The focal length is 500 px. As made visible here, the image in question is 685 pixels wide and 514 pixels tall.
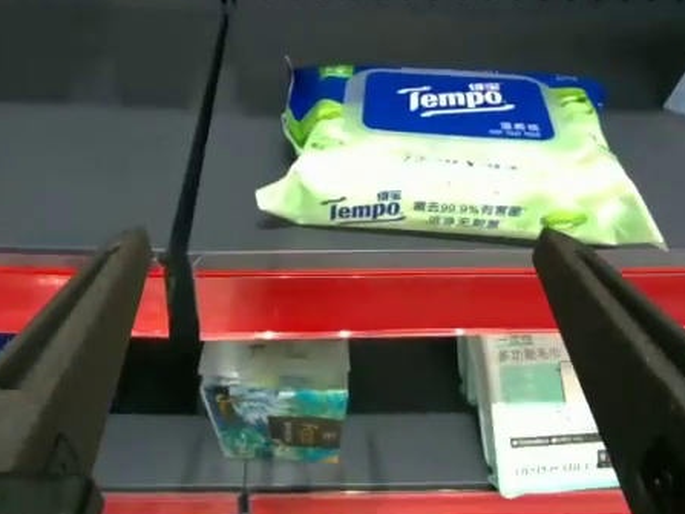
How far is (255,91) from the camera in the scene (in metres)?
0.363

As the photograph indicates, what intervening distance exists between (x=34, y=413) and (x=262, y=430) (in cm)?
46.8

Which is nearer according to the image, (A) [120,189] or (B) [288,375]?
(A) [120,189]

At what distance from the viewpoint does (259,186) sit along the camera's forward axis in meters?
0.296

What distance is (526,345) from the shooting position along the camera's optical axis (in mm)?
605

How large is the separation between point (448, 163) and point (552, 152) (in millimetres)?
53

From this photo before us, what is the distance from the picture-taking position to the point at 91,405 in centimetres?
8.6

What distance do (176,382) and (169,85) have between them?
411 mm

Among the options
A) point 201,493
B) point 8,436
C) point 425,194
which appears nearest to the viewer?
point 8,436

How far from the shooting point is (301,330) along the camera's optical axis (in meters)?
0.269

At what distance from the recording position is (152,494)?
1.830 ft

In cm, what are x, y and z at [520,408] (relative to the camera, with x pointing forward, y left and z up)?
(58.9, -20.2, -17.4)

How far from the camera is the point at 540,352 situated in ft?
1.986

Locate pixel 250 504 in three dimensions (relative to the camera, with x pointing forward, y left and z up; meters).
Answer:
(0.562, 0.105, -0.282)

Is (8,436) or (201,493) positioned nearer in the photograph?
(8,436)

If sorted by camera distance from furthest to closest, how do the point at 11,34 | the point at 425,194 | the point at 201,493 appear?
the point at 201,493
the point at 11,34
the point at 425,194

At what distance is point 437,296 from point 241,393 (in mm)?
244

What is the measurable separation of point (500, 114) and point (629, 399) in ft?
0.682

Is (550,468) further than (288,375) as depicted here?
Yes

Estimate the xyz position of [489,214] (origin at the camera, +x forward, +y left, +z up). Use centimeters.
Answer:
(25.8, -7.3, 2.1)

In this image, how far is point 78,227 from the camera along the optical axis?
0.875 ft

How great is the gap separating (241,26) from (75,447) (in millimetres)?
419

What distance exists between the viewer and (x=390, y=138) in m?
0.252
